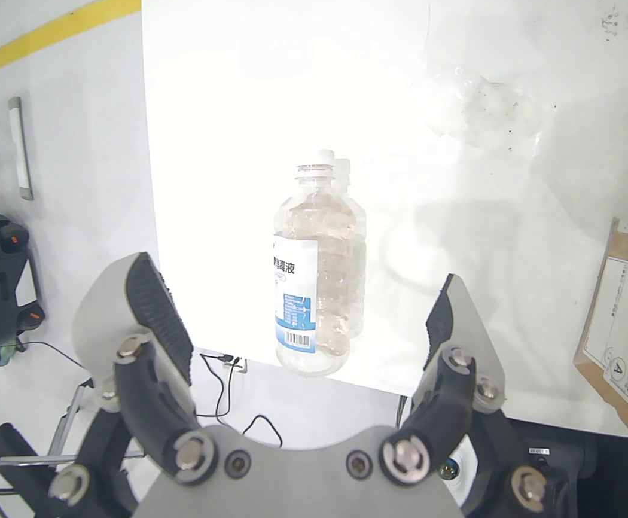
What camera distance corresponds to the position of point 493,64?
0.660 ft

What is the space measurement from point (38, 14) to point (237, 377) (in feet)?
5.841

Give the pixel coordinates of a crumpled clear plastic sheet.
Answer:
(479, 112)

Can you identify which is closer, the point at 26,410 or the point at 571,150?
the point at 571,150

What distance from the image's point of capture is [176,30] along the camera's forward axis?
26.8 cm

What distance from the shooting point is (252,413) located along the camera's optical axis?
1127 millimetres

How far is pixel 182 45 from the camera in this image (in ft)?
0.885

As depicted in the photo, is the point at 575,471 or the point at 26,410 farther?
the point at 26,410

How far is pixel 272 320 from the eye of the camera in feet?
0.998

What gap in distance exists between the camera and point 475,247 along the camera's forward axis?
0.757ft

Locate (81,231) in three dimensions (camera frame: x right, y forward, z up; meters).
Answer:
(-1.048, 1.210, 0.126)

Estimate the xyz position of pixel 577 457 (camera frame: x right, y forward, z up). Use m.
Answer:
(0.563, 0.569, -0.423)

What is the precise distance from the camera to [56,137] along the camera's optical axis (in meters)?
1.156

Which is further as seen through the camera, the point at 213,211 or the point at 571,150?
the point at 213,211

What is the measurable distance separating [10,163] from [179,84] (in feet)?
5.706

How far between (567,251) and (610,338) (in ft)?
0.215

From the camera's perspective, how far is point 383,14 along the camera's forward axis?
215 mm

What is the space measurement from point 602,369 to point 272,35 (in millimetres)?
360
